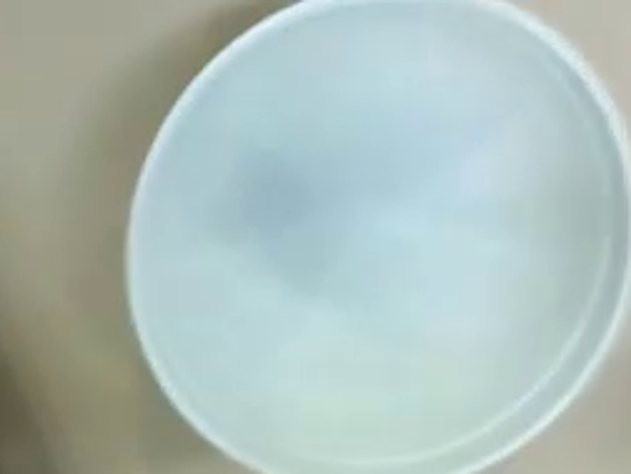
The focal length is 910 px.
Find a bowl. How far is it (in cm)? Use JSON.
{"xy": [386, 224], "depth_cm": 23.4}
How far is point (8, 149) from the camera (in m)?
0.225
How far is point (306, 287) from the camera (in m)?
0.237
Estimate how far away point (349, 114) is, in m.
0.226
